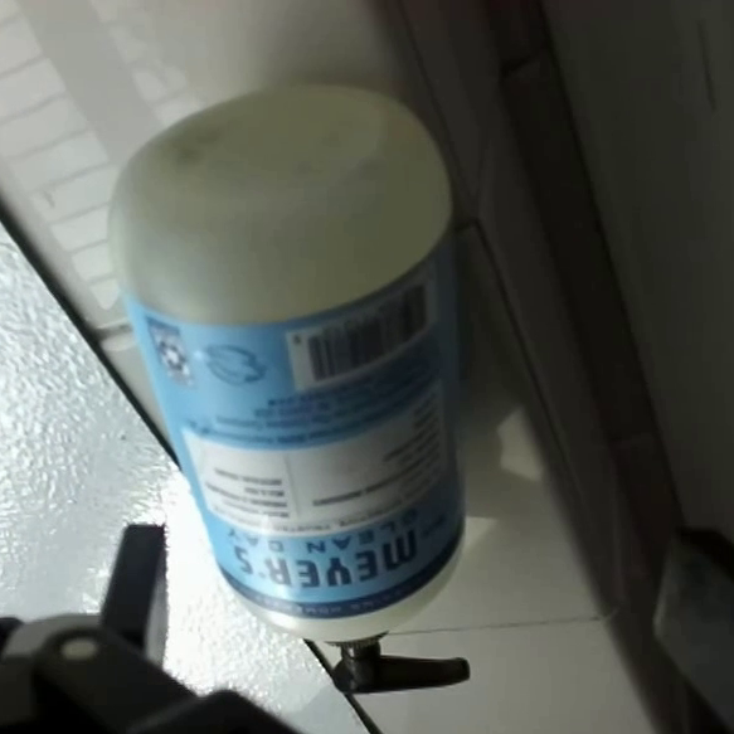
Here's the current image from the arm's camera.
the bottle how wide
Use cm. Return JSON.
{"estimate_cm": 6.1}
wondering how long the bottle is
Use cm. Return JSON.
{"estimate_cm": 12.1}
